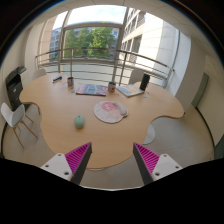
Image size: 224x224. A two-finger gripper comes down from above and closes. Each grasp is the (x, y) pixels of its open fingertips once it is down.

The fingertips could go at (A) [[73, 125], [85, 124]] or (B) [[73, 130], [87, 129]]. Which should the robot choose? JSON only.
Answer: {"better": "A", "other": "misses"}

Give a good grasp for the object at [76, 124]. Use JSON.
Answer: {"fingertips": [[73, 122], [85, 122]]}

